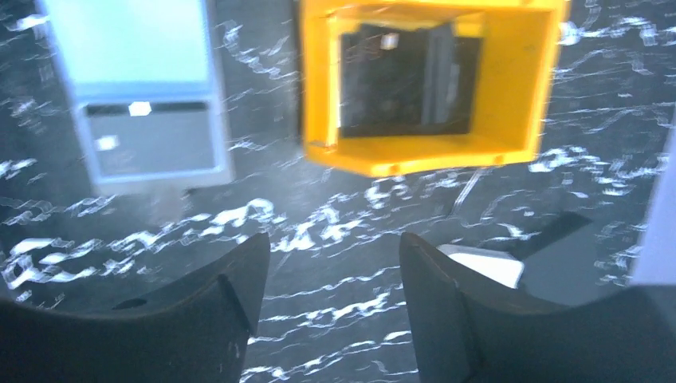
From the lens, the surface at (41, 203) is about 27 centimetres away.
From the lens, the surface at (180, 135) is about 27 centimetres away.
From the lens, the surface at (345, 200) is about 33 centimetres away.
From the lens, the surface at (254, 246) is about 13 centimetres away.
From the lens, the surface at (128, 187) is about 27 centimetres away.
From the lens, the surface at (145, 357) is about 5 centimetres away.
